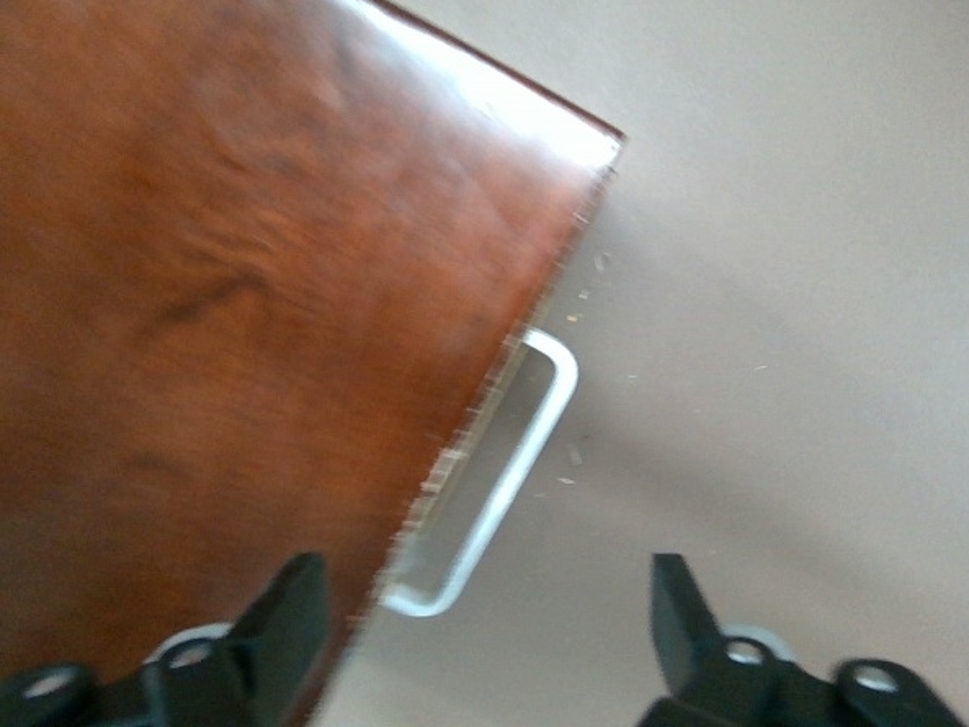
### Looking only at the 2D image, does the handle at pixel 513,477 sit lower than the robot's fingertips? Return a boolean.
false

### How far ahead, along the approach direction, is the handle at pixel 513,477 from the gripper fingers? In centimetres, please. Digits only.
30.9

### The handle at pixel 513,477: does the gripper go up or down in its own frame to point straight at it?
down

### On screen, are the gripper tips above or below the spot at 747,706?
above

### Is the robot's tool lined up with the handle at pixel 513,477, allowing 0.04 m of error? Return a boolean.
false

